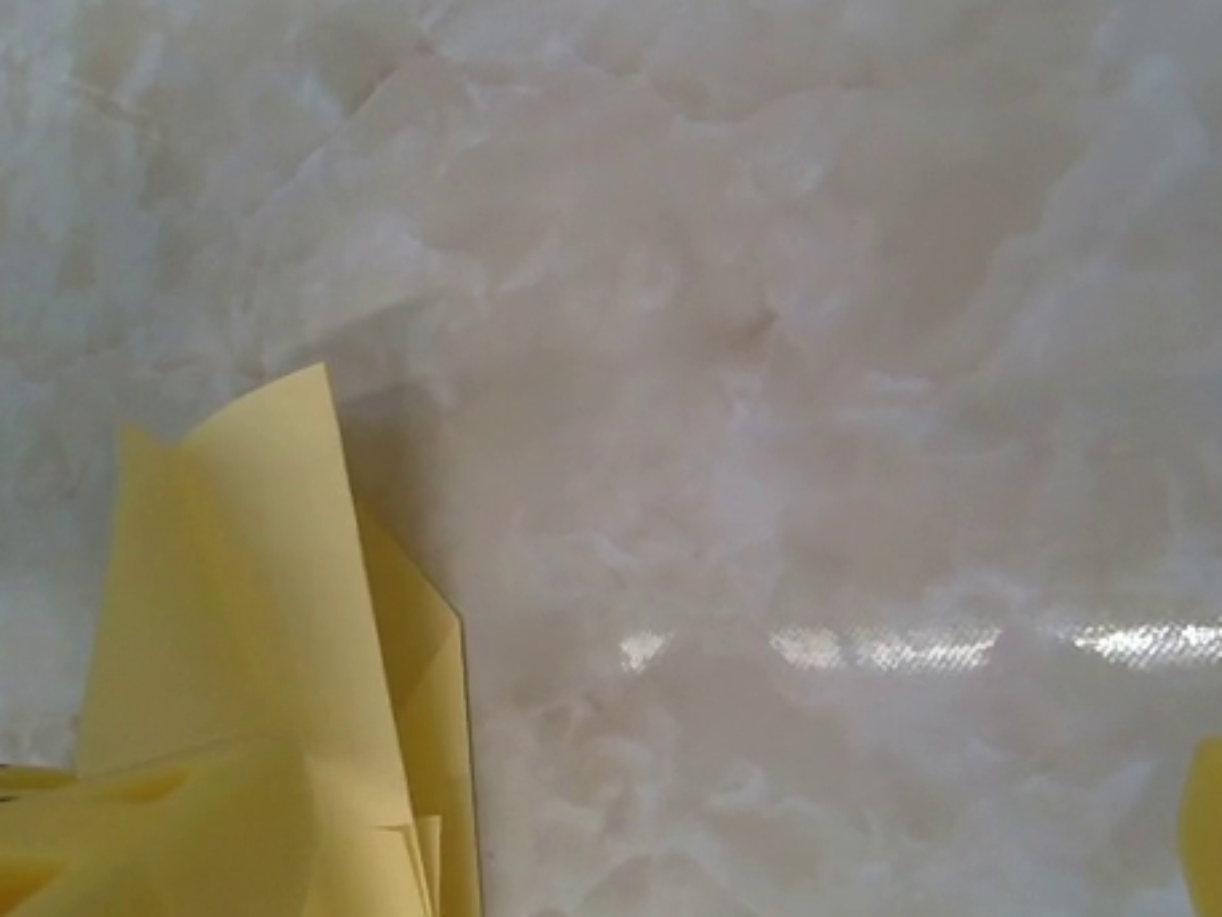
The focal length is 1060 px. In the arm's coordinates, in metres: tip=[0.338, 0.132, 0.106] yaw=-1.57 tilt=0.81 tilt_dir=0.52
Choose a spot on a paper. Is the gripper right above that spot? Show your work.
Paper: at (263, 612)
Going straight down, the gripper lands at: (1014, 712)
Gap right in the picture ≈ -0.156 m
Gap up in the picture ≈ 0.018 m
Picture right, in the arm's axes = (cos(yaw), sin(yaw)) = (cos(-1.57), sin(-1.57)) = (0.001, -1.000)
Picture up, in the arm's axes = (-sin(yaw), cos(yaw)) = (1.000, 0.001)
Move = gap right · picture right + gap up · picture up = -0.156 · (0.001, -1.000) + 0.018 · (1.000, 0.001) = (0.018, 0.156) m
Goal = tip + move = (0.338, 0.132) + (0.018, 0.156) = (0.356, 0.288) m
Distance to move = √(0.018² + 0.156²) = 0.157 m
Lined up (within 0.02 m)? 0.157 ≥ 0.02, so no
